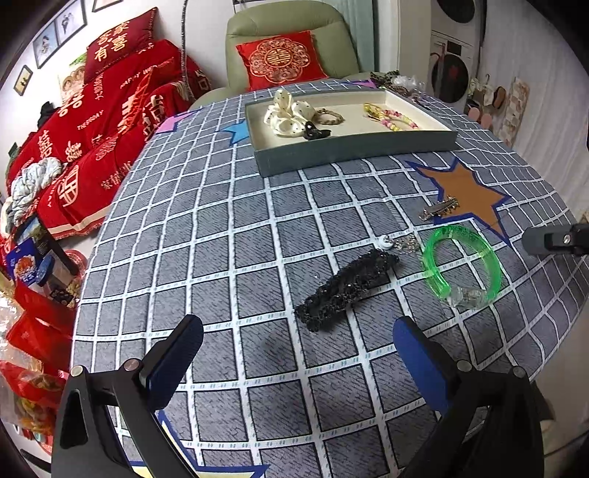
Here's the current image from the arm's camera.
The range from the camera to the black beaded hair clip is 0.154 meters.
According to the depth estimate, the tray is 0.223 meters from the camera.
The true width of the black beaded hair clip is 0.023 meters.
